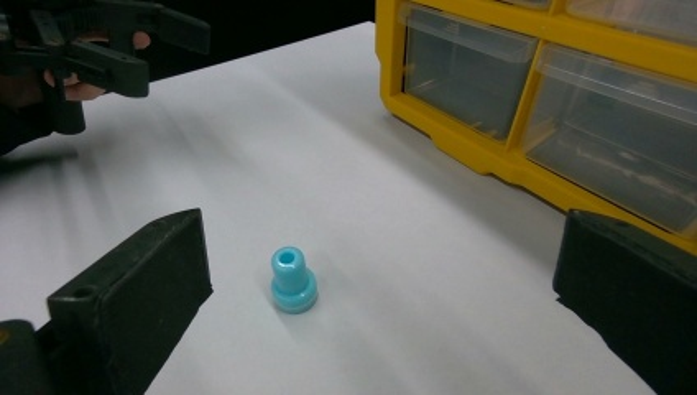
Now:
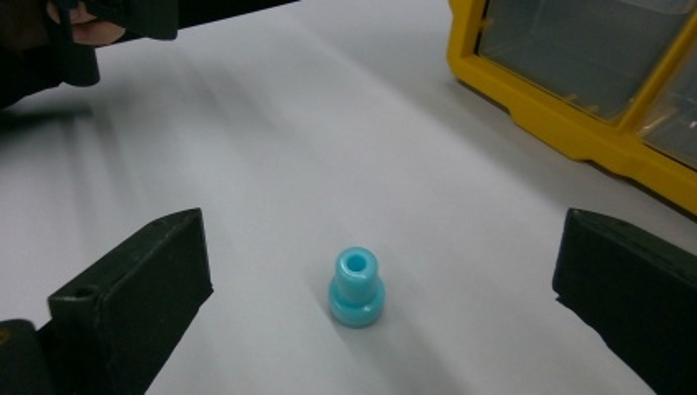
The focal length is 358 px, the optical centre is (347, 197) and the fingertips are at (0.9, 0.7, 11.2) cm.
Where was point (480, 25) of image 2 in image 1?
[403, 70]
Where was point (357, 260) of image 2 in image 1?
[287, 255]
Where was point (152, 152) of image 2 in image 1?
[130, 185]
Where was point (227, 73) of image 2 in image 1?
[197, 116]
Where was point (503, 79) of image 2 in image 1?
[424, 112]
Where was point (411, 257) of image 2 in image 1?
[343, 257]
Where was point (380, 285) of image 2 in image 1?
[311, 276]
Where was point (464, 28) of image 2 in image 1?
[390, 73]
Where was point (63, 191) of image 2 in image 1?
[51, 221]
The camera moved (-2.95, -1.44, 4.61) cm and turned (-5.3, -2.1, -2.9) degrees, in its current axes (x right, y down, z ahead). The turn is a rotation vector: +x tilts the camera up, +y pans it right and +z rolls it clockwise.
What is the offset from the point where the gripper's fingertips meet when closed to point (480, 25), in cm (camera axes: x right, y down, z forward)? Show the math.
Same point in image 1: (403, 70)
Lens distortion: small
Corrected for the turn = (403, 70) rotated by (5.3, 2.1, 2.9) degrees = (426, 34)
Disparity in x = 426 − 480 = -54 px
Pixels from centre = 426 − 347 = 79 px
Depth = (focal length × move right − pixels from centre × move ahead) / disparity = (358 × (-2.95) − 79 × 4.61) / (-54) = (-1056.1 − 364.19) / (-54) = -1420.29 / (-54) = 26.3 cm
Right of the camera = (x − centre x) × depth / focal length = (480 − 347) × 26.3 / 358 = 9.8 cm
Down from the camera = (y − centre y) × depth / focal length = (25 − 197) × 26.3 / 358 = -12.6 cm
Offset = (right, down, depth) − fingertips = (9.8, -12.6, 26.3) − (0.9, 0.7, 11.2) = (8.9, -13.3, 15.1) cm
Between the fingers? no
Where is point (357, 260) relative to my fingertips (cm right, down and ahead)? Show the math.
Same point in image 1: (287, 255)
Lens distortion: small
Corrected for the turn = (287, 255) rotated by (5.3, 2.1, 2.9) degrees = (299, 218)
Disparity in x = 299 − 357 = -58 px
Pixels from centre = 299 − 347 = -48 px
Depth = (focal length × move right − pixels from centre × move ahead) / disparity = (358 × (-2.95) − (-48) × 4.61) / (-58) = (-1056.1 − (-221.28)) / (-58) = -834.82 / (-58) = 14.4 cm
Right of the camera = (x − centre x) × depth / focal length = (357 − 347) × 14.4 / 358 = 0.4 cm
Down from the camera = (y − centre y) × depth / focal length = (260 − 197) × 14.4 / 358 = 2.5 cm
Offset = (right, down, depth) − fingertips = (0.4, 2.5, 14.4) − (0.9, 0.7, 11.2) = (-0.5, 1.8, 3.2) cm
Between the fingers? no
